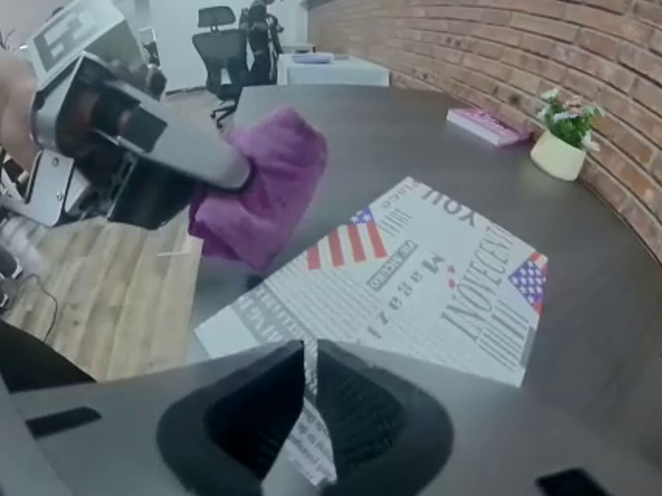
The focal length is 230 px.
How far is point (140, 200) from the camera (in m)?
0.143
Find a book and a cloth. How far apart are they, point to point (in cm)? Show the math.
Book: pixel (419, 278), depth ~ 15.8 cm
Cloth: pixel (264, 189), depth ~ 14.5 cm
Gap across the image ~ 12.3 cm
Depth gap = 15.8 - 14.5 = 1.3 cm
Distance = sqrt(gap across the image**2 + depth gap**2) = sqrt(12.3**2 + 1.3**2) = 12.4 cm
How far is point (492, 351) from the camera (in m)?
0.116
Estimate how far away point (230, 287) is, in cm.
18.7
